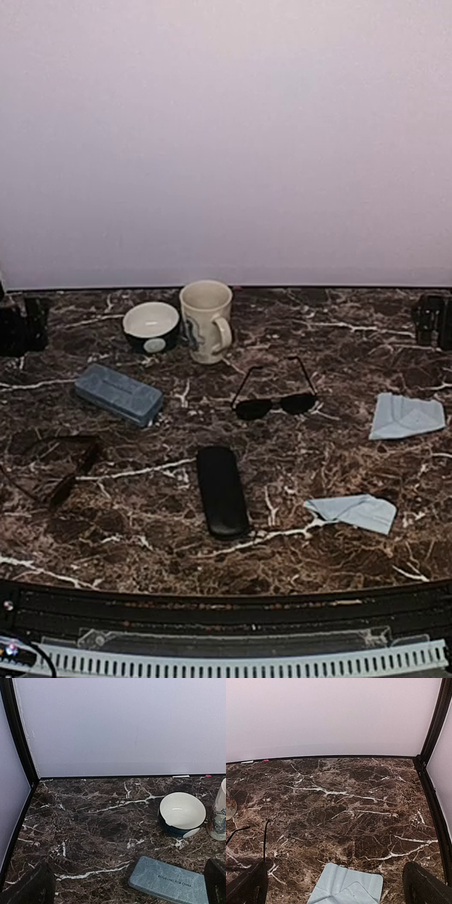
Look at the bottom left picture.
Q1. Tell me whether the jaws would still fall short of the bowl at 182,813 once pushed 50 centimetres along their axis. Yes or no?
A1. no

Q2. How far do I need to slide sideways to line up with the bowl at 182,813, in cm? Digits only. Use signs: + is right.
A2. 12.9

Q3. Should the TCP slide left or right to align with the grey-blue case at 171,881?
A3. right

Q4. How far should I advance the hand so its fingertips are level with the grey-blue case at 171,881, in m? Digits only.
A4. 0.132

